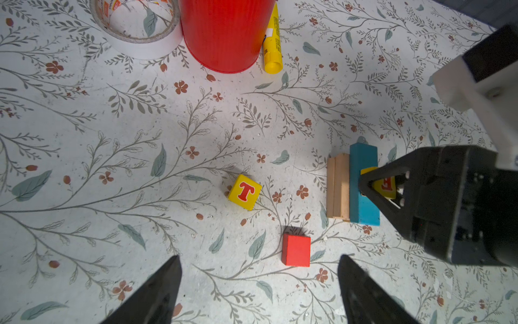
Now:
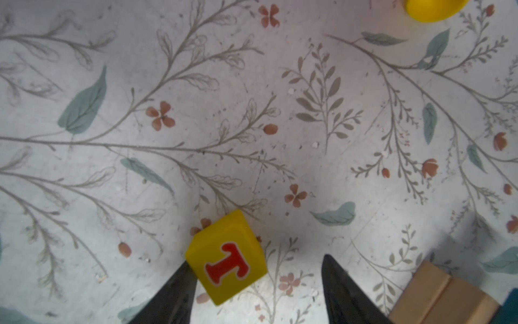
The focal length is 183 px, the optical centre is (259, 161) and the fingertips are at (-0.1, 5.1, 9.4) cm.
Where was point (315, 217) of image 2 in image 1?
[273, 163]
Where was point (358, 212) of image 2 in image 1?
[289, 152]
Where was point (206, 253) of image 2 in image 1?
[235, 192]
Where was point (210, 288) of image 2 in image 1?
[244, 204]
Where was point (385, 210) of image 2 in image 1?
[299, 147]
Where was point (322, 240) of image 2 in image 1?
[281, 171]
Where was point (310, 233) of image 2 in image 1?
[275, 171]
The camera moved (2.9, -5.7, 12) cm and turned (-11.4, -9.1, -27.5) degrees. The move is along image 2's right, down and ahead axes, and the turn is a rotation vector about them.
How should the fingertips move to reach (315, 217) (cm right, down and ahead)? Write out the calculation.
Match in image 1: (273, 163)
Lens distortion: small
Without the rotation = (273, 163) rotated by (11.4, 9.1, 27.5) degrees = (308, 141)
Parallax in y = 141 - 217 = -76 px
Pixels from centre = 141 - 161 = -20 px
Depth = (focal length * move down - pixels from centre * move ahead) / parallax = (183 * (-5.7) - (-20) * 12) / (-76) = (-1043.1 - (-240)) / (-76) = -803.1 / (-76) = 10.6 cm
Right of the camera ~ 3.2 cm
Down from the camera ~ 3.0 cm
Offset = (right, down, depth) - fingertips = (3.2, 3.0, 10.6) - (-0.1, 5.1, 9.4) = (3.3, -2.1, 1.2) cm
Between the fingers? no
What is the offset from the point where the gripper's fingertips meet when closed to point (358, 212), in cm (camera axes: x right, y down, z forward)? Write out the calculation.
Match in image 1: (289, 152)
Lens distortion: small
Without the rotation = (289, 152) rotated by (11.4, 9.1, 27.5) degrees = (330, 138)
Parallax in y = 138 - 212 = -74 px
Pixels from centre = 138 - 161 = -23 px
Depth = (focal length * move down - pixels from centre * move ahead) / parallax = (183 * (-5.7) - (-23) * 12) / (-74) = (-1043.1 - (-276)) / (-74) = -767.1 / (-74) = 10.4 cm
Right of the camera ~ 5.7 cm
Down from the camera ~ 2.6 cm
Offset = (right, down, depth) - fingertips = (5.7, 2.6, 10.4) - (-0.1, 5.1, 9.4) = (5.8, -2.5, 1.0) cm
Between the fingers? no
